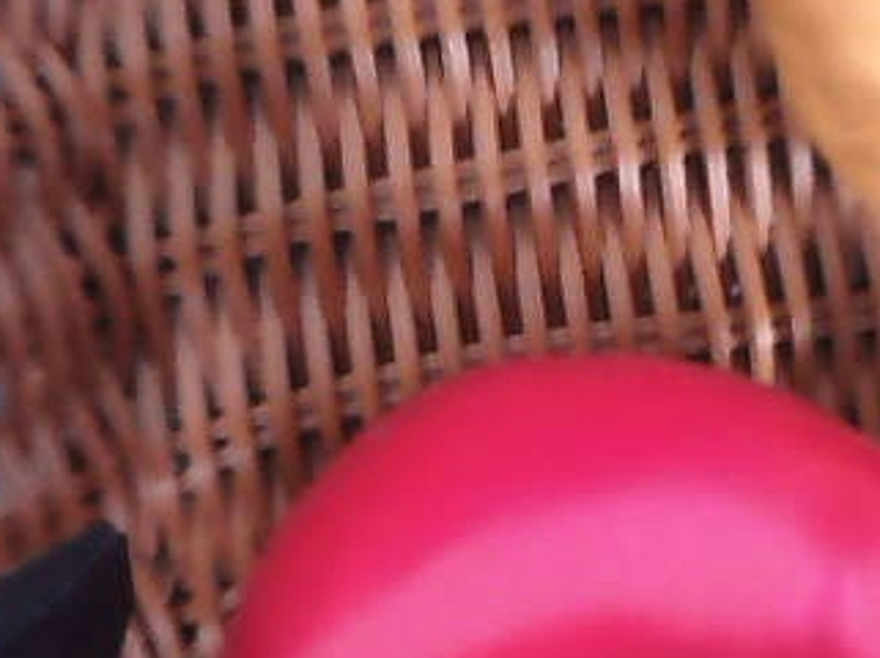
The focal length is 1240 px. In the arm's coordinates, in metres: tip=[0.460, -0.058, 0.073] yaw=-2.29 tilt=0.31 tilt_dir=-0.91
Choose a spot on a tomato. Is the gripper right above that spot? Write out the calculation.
Tomato: pixel (645, 651)
Going straight down, the gripper lands at: (606, 552)
Offset right in the image ≈ 0.000 m
Offset up in the image ≈ 0.004 m
Image right, in the arm's axes = (cos(yaw), sin(yaw)) = (cos(-2.29), sin(-2.29)) = (-0.659, -0.752)
Image up, in the arm's axes = (-sin(yaw), cos(yaw)) = (0.752, -0.659)
Move = offset right × image right + offset up × image up = 0.000 × (-0.659, -0.752) + 0.004 × (0.752, -0.659) = (0.003, -0.003) m
New position = tip + move = (0.460, -0.058) + (0.003, -0.003) = (0.463, -0.061) m
Distance to move = √(0.003² + (-0.003)²) = 0.004 m
Lined up (within 0.02 m)? 0.004 < 0.02, so yes
